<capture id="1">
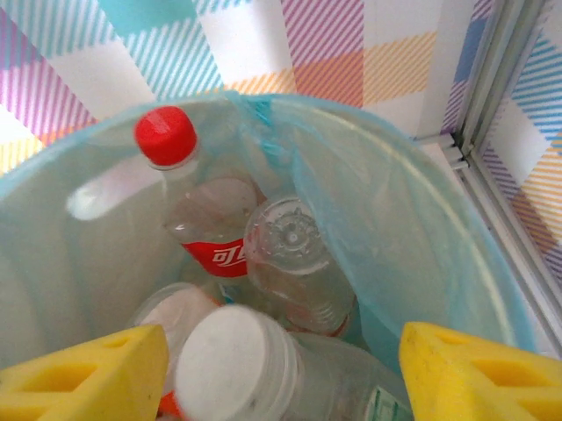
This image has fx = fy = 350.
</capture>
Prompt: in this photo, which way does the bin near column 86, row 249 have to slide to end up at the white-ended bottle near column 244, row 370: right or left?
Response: Right.

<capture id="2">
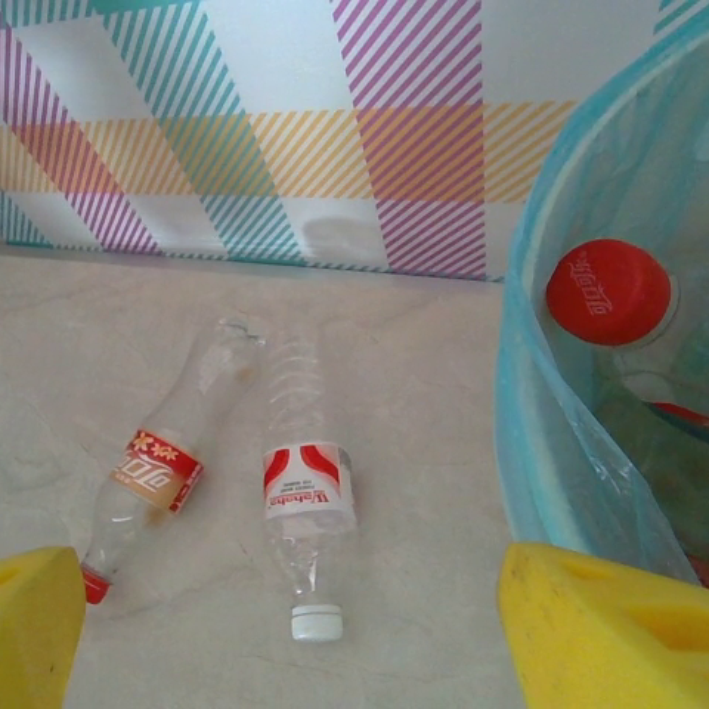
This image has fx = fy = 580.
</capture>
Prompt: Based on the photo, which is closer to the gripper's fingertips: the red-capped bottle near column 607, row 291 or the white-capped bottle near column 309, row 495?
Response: The red-capped bottle.

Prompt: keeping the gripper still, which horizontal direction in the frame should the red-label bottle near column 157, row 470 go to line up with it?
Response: Right.

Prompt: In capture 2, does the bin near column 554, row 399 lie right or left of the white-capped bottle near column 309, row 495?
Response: Right.

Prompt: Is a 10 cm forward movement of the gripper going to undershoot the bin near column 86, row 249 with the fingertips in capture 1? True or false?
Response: True.

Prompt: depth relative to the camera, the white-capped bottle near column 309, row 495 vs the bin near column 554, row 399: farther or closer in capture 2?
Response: Farther.

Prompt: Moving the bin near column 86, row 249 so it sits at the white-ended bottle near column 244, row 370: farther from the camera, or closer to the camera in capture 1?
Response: Closer.

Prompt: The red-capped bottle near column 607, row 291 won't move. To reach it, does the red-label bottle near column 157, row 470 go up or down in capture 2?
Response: Up.

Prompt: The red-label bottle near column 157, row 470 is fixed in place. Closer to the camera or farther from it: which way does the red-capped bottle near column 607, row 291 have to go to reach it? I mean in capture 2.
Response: Farther.

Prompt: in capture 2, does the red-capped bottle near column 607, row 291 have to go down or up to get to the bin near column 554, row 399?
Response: Down.

